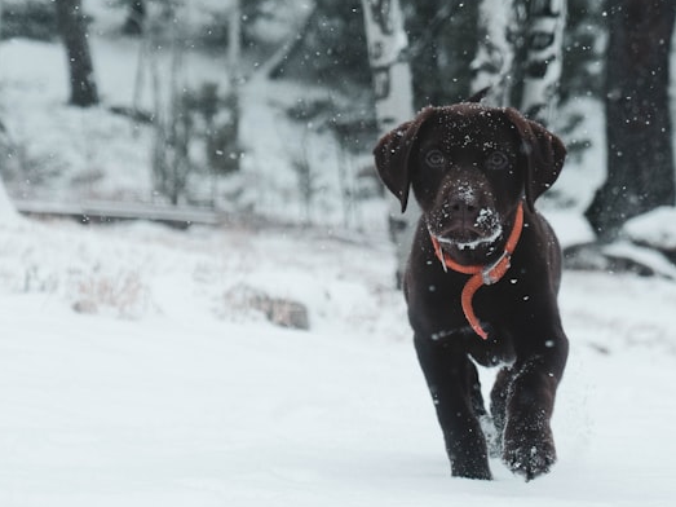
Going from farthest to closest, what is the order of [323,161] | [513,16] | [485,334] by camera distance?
[323,161] > [513,16] > [485,334]

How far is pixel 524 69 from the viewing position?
9.77 meters

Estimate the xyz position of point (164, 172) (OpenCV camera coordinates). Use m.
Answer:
(-3.37, -1.56, 18.20)

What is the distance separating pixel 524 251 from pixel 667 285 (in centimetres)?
842

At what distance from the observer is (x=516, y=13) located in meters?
9.81

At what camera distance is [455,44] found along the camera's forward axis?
19668 millimetres

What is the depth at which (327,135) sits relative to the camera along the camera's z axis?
88.1 ft

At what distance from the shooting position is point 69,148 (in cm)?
2415

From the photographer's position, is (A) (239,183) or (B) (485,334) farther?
(A) (239,183)

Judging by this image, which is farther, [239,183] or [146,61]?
[146,61]

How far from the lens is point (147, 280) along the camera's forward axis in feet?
24.4

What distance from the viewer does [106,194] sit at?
19.8m

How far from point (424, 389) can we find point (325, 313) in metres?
2.02

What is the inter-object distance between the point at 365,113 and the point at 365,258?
10.4m

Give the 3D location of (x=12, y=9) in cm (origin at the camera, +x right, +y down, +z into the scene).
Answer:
(-1020, -760, 2993)

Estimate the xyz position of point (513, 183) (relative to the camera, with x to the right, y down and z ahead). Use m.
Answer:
(0.68, -0.27, 3.50)

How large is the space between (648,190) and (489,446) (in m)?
9.92

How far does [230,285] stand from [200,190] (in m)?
12.1

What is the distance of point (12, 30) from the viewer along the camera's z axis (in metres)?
29.8

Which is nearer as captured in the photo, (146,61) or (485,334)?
(485,334)

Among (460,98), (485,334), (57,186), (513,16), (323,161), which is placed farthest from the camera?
(323,161)

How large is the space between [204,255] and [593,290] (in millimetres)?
4596

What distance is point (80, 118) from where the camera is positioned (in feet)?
85.5
